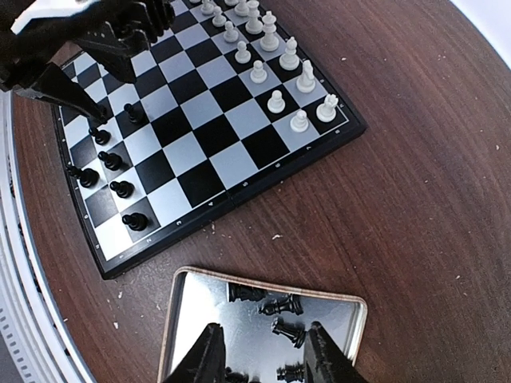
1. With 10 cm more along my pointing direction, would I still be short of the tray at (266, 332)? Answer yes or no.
No
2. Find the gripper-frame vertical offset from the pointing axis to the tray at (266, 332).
11.2 cm down
